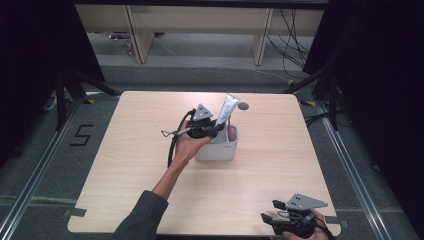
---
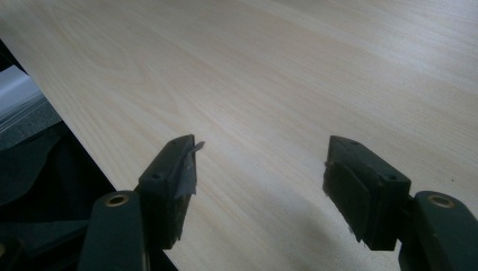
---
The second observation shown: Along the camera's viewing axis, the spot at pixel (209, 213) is 0.137 m out.
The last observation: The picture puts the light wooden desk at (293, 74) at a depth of 0.183 m.
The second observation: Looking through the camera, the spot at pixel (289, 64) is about 0.189 m away.
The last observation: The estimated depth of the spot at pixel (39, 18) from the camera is 0.279 m.
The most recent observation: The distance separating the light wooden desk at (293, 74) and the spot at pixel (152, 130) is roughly 0.111 m.
